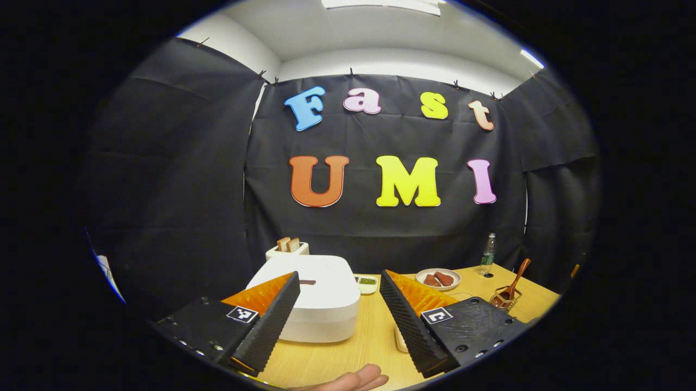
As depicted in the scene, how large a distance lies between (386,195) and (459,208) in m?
0.387

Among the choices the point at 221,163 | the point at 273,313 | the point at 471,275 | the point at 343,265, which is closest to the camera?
the point at 273,313

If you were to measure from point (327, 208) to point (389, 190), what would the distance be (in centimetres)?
31.0

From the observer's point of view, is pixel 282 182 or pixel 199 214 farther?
pixel 282 182

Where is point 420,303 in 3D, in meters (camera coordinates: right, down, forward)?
(0.046, 0.076, 0.083)

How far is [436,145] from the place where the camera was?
2.586ft

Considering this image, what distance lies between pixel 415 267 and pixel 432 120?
2.921ft

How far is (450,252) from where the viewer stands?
28.93 inches

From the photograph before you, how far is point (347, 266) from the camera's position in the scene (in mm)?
405

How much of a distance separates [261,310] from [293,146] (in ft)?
2.961

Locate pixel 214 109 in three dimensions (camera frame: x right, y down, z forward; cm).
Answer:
(-63.7, -47.9, 54.2)

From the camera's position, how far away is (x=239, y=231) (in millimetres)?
752

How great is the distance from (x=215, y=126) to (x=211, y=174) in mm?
262

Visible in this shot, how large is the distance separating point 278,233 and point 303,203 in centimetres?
21.5

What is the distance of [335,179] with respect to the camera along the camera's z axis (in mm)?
830

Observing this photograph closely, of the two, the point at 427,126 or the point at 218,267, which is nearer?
the point at 218,267

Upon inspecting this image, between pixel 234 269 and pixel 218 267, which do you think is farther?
pixel 234 269

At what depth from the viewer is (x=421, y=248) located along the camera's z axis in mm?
758

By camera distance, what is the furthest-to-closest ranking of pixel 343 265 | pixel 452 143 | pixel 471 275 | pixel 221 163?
pixel 452 143 > pixel 221 163 > pixel 471 275 > pixel 343 265

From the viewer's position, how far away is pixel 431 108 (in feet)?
2.590

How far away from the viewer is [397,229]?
0.785 m

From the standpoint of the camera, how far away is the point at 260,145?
0.841 metres

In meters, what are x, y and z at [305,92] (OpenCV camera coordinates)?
(-0.258, -0.738, 0.868)
